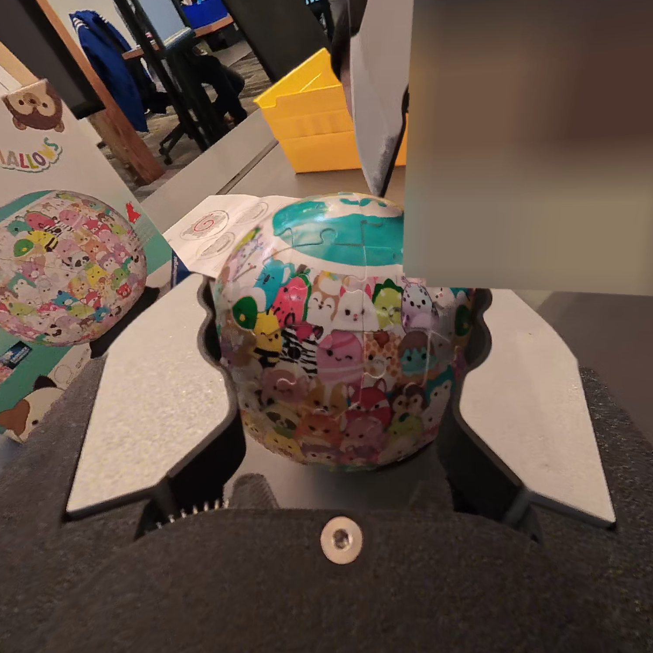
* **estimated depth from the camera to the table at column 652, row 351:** 7.4 in
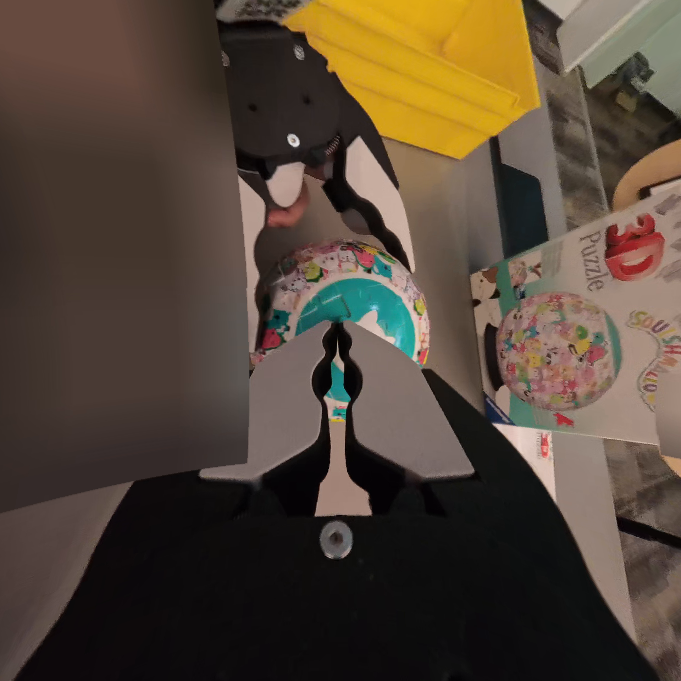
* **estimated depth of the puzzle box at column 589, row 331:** 10.2 in
